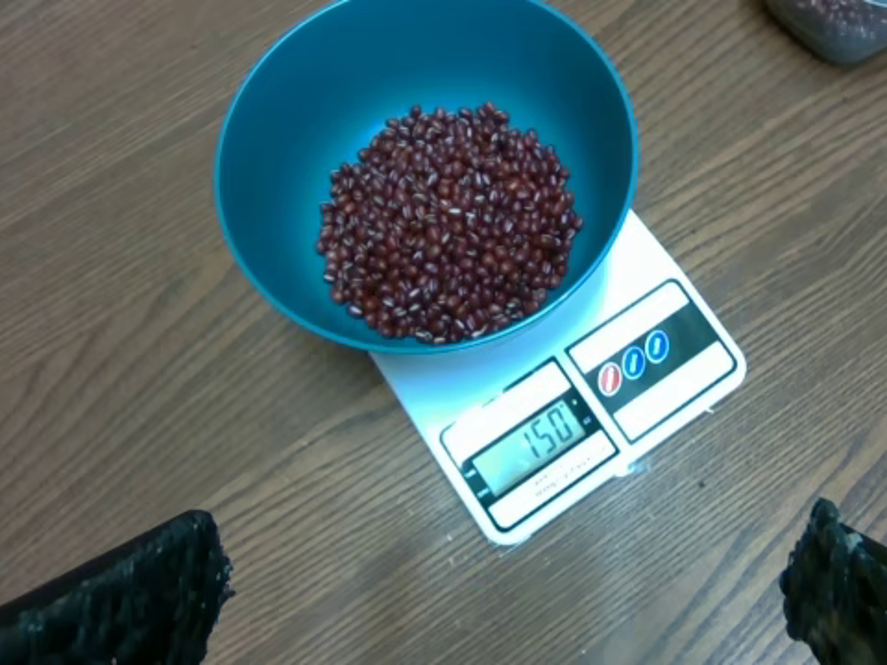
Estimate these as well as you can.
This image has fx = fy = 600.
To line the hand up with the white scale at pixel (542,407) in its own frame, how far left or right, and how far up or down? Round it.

right: 1 cm, down: 9 cm

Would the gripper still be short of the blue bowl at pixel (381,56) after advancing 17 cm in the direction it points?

yes

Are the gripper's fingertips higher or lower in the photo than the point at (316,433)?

lower

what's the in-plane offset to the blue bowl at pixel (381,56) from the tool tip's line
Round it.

left: 7 cm, up: 7 cm

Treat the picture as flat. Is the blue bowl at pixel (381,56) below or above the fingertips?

above

